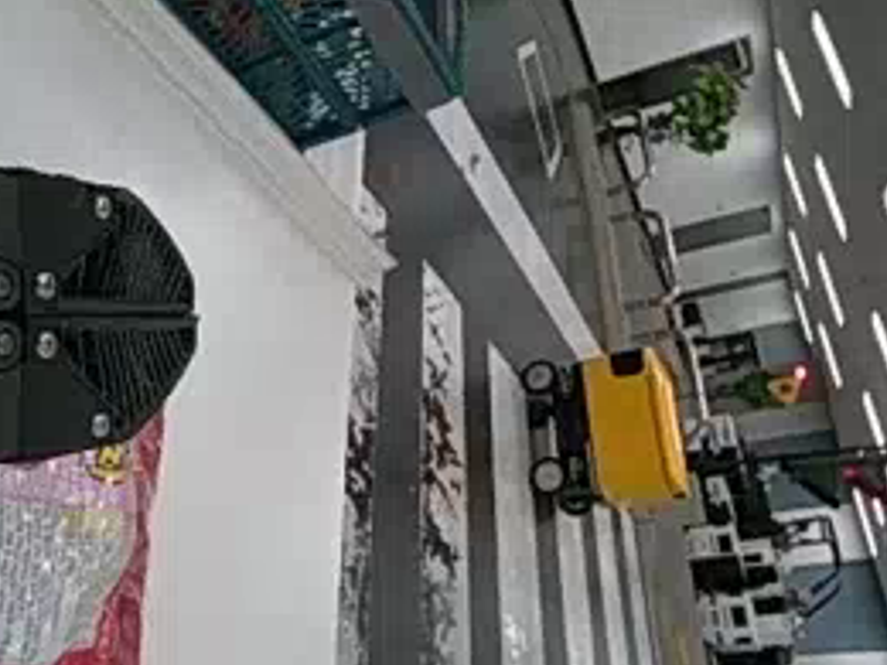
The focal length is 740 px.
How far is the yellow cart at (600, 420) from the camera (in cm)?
365.9
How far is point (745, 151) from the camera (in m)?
10.78
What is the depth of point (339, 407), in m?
0.62
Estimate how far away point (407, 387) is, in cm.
258.9
